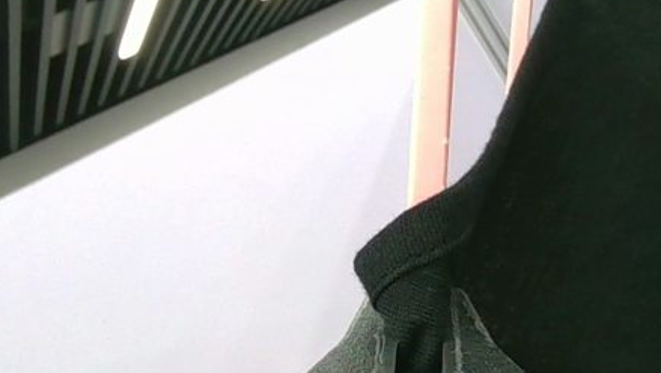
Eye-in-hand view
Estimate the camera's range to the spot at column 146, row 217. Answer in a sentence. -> The spot at column 146, row 217 is at a depth of 0.759 m.
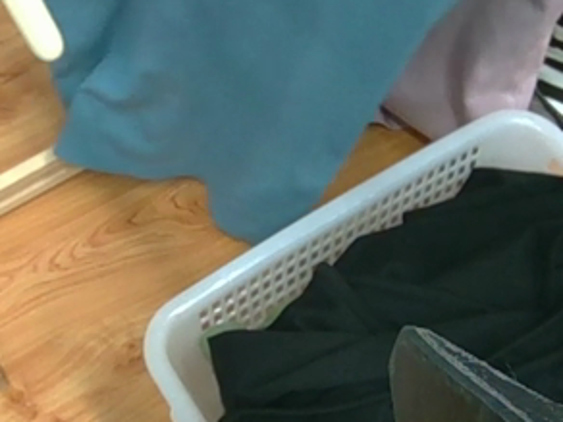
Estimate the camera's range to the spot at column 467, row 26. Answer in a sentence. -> The spot at column 467, row 26 is at a depth of 0.609 m.
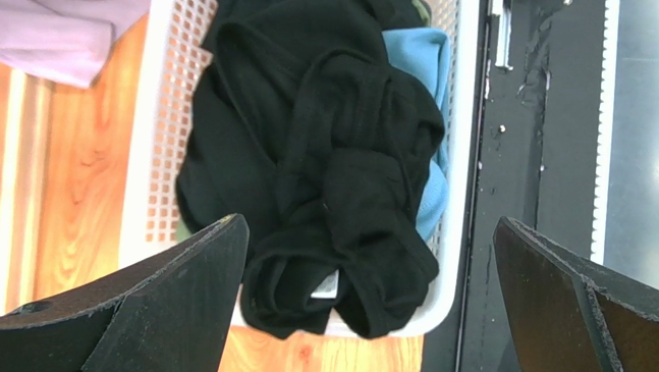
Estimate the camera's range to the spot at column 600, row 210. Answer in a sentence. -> The spot at column 600, row 210 is at a depth of 0.408 m.
